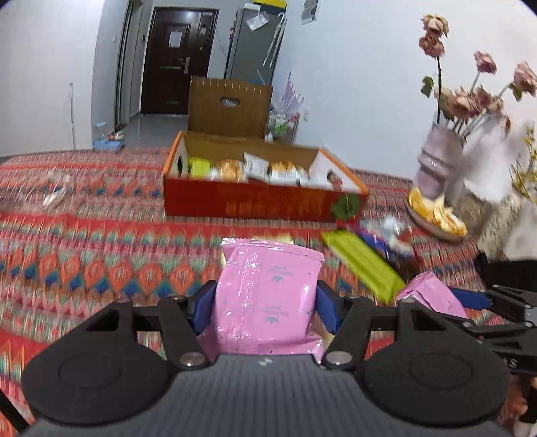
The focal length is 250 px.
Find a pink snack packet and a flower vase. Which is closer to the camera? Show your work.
Pink snack packet: at (269, 289), depth ~ 13.3 cm
Flower vase: at (440, 168), depth ~ 59.3 cm
Depths: 13.3 < 59.3
Closer: pink snack packet
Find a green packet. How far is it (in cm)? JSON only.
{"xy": [362, 262], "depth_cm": 31.1}
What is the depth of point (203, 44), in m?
3.454
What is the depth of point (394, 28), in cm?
81.6
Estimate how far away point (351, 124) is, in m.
1.268
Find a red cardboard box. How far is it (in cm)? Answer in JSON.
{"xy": [255, 202], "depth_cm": 35.7}
